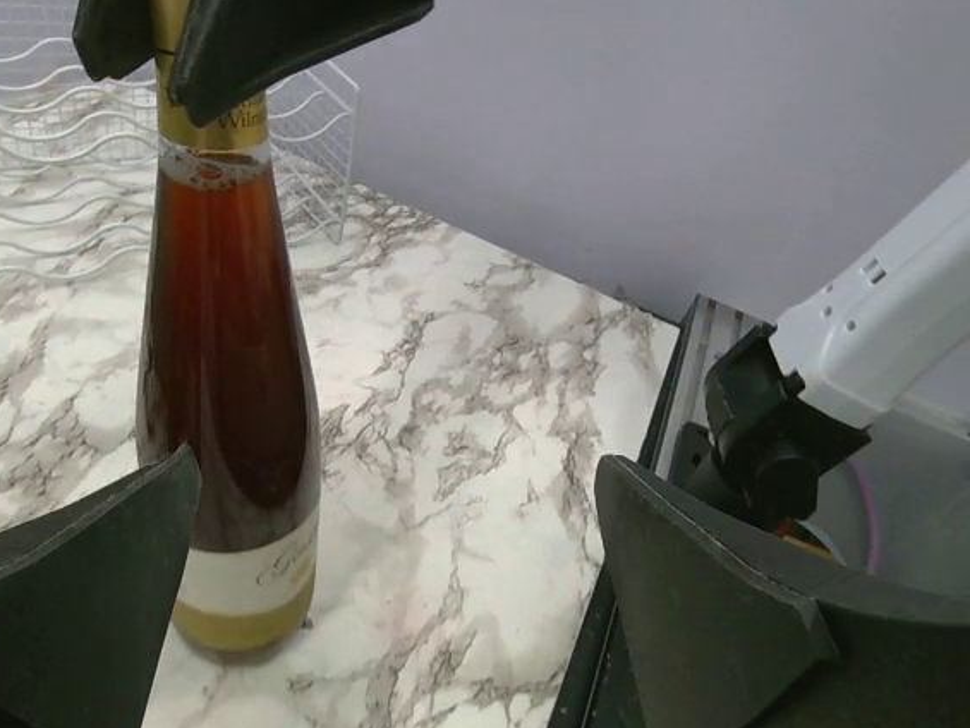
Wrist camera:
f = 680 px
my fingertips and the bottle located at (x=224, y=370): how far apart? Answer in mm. Around 96 mm.
